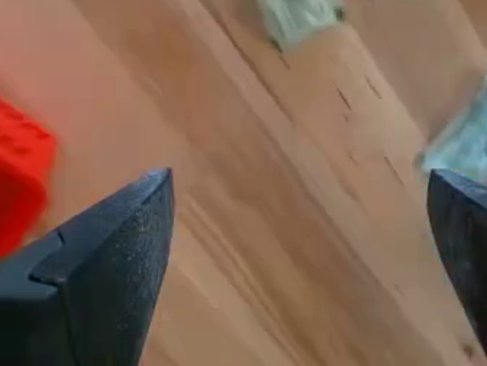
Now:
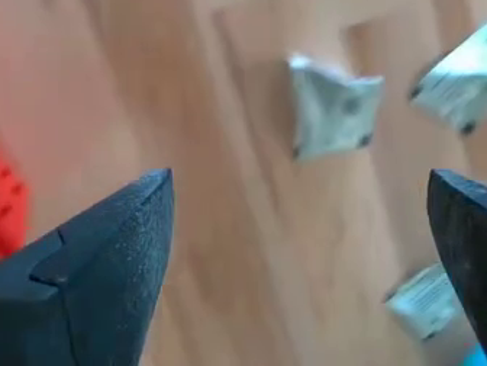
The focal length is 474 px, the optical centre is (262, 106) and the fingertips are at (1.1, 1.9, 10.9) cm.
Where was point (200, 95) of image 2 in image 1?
[169, 16]
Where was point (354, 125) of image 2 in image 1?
[320, 0]
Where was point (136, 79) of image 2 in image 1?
[110, 18]
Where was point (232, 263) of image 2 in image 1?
[251, 162]
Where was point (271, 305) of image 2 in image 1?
[302, 193]
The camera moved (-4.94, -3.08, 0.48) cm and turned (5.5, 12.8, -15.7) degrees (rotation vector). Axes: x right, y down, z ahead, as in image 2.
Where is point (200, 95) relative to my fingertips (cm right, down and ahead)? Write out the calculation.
Match in image 1: (169, 16)
Lens distortion: small
Without the rotation = (169, 16) rotated by (-5.5, -12.8, 15.7) degrees = (80, 20)
Parallax in x = 80 - 200 = -120 px
Pixels from centre = 80 - 262 = -182 px
Depth = (focal length * move right - pixels from centre * move ahead) / parallax = (474 * (-4.94) - (-182) * 0.48) / (-120) = (-2341.56 - (-87.36)) / (-120) = -2254.2 / (-120) = 18.8 cm
Right of the camera = (x - centre x) * depth / focal length = (200 - 262) * 18.8 / 474 = -2.5 cm
Down from the camera = (y - centre y) * depth / focal length = (95 - 106) * 18.8 / 474 = -0.4 cm
Offset = (right, down, depth) - fingertips = (-2.5, -0.4, 18.8) - (1.1, 1.9, 10.9) = (-3.6, -2.3, 7.9) cm
Between the fingers? no
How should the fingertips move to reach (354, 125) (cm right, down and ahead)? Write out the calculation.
Match in image 1: (320, 0)
Lens distortion: small
Without the rotation = (320, 0) rotated by (-5.5, -12.8, 15.7) degrees = (235, 52)
Parallax in x = 235 - 354 = -119 px
Pixels from centre = 235 - 262 = -27 px
Depth = (focal length * move right - pixels from centre * move ahead) / parallax = (474 * (-4.94) - (-27) * 0.48) / (-119) = (-2341.56 - (-12.96)) / (-119) = -2328.6 / (-119) = 19.6 cm
Right of the camera = (x - centre x) * depth / focal length = (354 - 262) * 19.6 / 474 = 3.8 cm
Down from the camera = (y - centre y) * depth / focal length = (125 - 106) * 19.6 / 474 = 0.8 cm
Offset = (right, down, depth) - fingertips = (3.8, 0.8, 19.6) - (1.1, 1.9, 10.9) = (2.7, -1.1, 8.7) cm
Between the fingers? no
